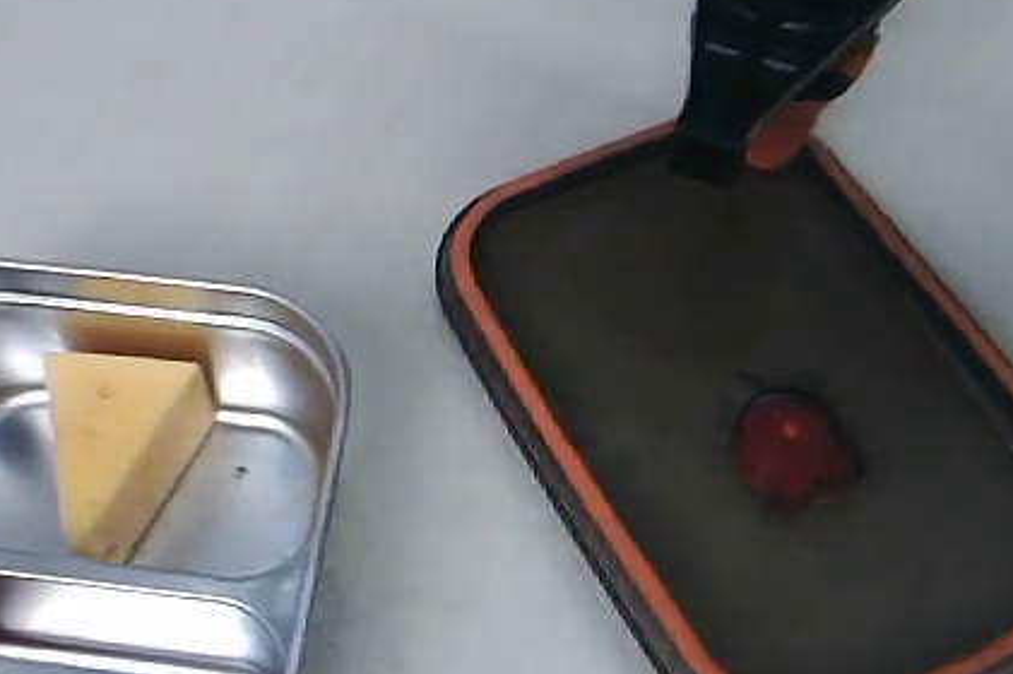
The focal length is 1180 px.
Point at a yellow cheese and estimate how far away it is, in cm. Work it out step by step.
Pixel: (128, 415)
Opposite edges: (56, 457), (193, 457)
Apparent size = 193 - 56 = 137 px
Actual size ≈ 4.5 cm
Distance = focal length · actual size / apparent size = 1180 · 4.5 / 137 = 38.8 cm
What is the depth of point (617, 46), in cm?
45.7
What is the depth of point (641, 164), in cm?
43.4
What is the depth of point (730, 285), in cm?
40.9
